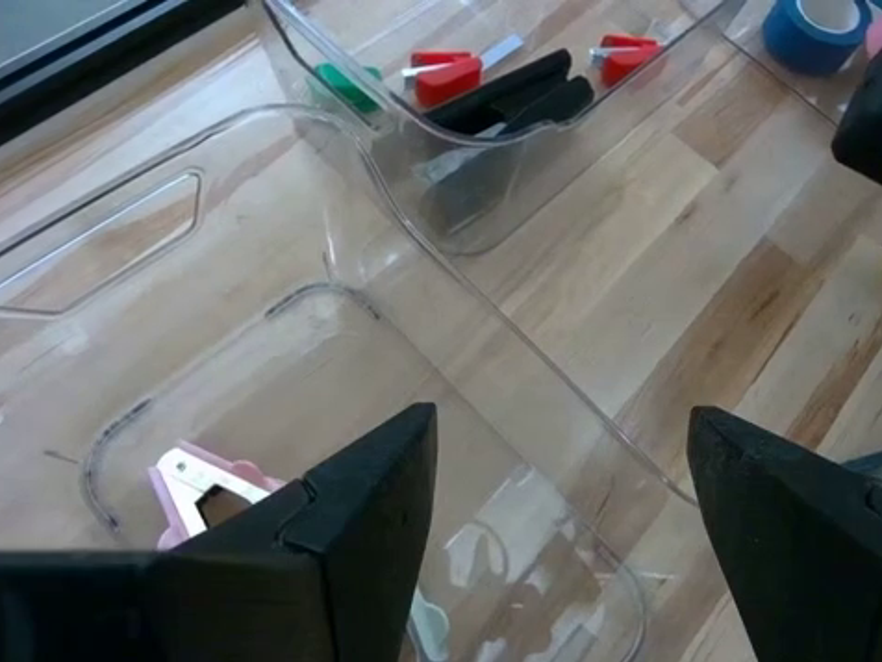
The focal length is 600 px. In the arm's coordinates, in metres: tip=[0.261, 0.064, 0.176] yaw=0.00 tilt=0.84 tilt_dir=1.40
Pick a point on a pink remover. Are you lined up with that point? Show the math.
Pink remover: pixel (199, 488)
Spot straight below the gripper: (461, 563)
Gap right in the picture ≈ -0.111 m
Gap up in the picture ≈ 0.024 m
Picture right, in the arm's axes = (cos(yaw), sin(yaw)) = (cos(0.00), sin(0.00)) = (1.000, 0.000)
Picture up, in the arm's axes = (-sin(yaw), cos(yaw)) = (0.000, 1.000)
Move = gap right * picture right + gap up * picture up = -0.111 * (1.000, 0.000) + 0.024 * (0.000, 1.000) = (-0.111, 0.024) m
Goal = tip + move = (0.261, 0.064) + (-0.111, 0.024) = (0.150, 0.088) m
Distance to move = sqrt((-0.111)^2 + 0.024^2) = 0.114 m
Lined up (within 0.02 m)? 0.114 >= 0.02, so no
